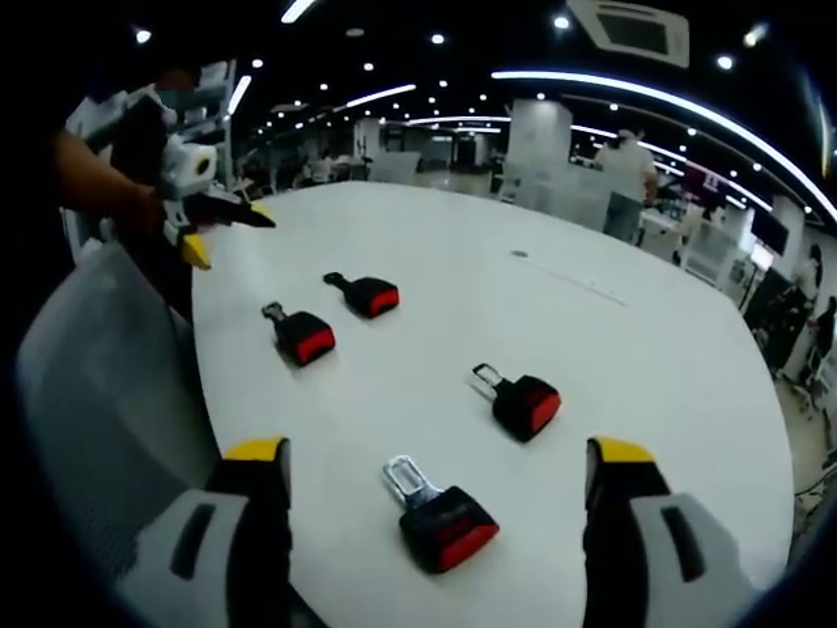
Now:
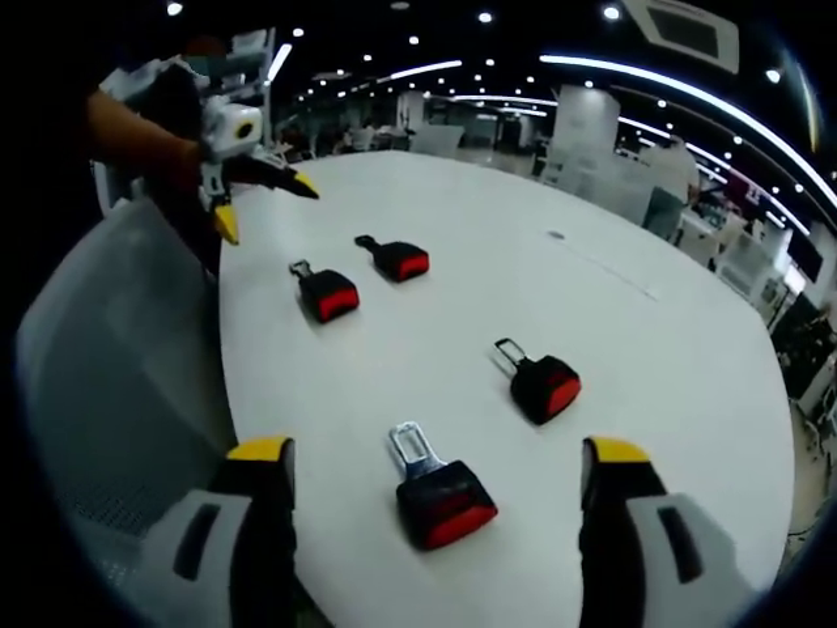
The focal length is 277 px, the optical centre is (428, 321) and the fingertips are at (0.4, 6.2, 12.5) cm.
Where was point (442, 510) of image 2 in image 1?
[446, 534]
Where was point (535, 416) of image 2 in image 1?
[520, 435]
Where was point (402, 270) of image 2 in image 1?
[373, 306]
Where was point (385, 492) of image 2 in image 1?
[387, 524]
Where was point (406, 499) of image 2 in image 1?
[410, 528]
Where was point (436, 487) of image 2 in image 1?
[436, 514]
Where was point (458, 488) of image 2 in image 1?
[458, 512]
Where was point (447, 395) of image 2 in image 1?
[433, 425]
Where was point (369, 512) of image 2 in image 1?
[376, 545]
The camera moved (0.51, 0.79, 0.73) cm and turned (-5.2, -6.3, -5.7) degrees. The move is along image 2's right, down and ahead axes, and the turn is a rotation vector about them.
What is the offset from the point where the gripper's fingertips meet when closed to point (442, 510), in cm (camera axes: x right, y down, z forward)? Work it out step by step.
Same point in image 1: (446, 534)
Lens distortion: too large to triangulate
Estimated depth: about 12.3 cm
Right of the camera: about 0.7 cm
Down from the camera: about 10.1 cm
Offset = (right, down, depth) - fingertips = (0.7, 10.1, 12.3) - (0.4, 6.2, 12.5) = (0.3, 3.9, -0.2) cm
Would the fingertips close on that exact spot? no
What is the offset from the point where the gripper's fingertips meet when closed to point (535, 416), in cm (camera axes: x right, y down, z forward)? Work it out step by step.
Same point in image 1: (520, 435)
Lens distortion: small
Corrected for the turn = (520, 435) rotated by (5.2, 6.3, 5.7) degrees = (540, 421)
Parallax in x = 540 - 535 = 5 px, too small to triangulate
Estimated depth: about 19.5 cm
Right of the camera: about 8.3 cm
Down from the camera: about 7.4 cm
Offset = (right, down, depth) - fingertips = (8.3, 7.4, 19.5) - (0.4, 6.2, 12.5) = (7.9, 1.2, 7.0) cm
Would the fingertips close on that exact spot? no
